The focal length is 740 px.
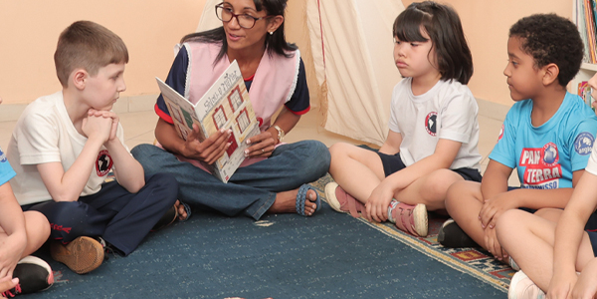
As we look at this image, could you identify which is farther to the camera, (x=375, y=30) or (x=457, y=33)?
(x=375, y=30)

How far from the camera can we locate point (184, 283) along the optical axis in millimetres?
1503

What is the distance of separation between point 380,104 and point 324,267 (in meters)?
1.23

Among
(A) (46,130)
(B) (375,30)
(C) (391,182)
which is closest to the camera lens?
(A) (46,130)

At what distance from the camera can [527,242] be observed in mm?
1418

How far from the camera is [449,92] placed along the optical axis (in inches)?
74.6

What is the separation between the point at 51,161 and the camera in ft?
5.06

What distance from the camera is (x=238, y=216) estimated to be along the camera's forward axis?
1955mm

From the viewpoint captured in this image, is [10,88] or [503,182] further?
[10,88]

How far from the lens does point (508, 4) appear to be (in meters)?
3.10

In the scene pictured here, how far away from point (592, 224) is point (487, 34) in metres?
1.82

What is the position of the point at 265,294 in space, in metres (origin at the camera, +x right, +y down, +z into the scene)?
(-0.07, 0.28, 1.46)

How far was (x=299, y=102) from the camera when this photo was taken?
215 cm

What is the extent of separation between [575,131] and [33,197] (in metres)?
1.18

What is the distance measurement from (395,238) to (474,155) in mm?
327

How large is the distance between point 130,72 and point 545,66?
2268 mm

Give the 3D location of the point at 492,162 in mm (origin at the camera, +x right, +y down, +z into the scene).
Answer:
(434, 30, 1706)

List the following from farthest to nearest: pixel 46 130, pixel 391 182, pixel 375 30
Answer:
pixel 375 30 → pixel 391 182 → pixel 46 130

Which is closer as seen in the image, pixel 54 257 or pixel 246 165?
pixel 54 257

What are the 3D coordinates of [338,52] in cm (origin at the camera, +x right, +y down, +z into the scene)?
(15, -37, 283)

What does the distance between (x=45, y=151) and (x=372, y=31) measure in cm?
159

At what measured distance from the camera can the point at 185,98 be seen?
72.8 inches

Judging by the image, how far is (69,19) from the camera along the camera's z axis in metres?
3.27
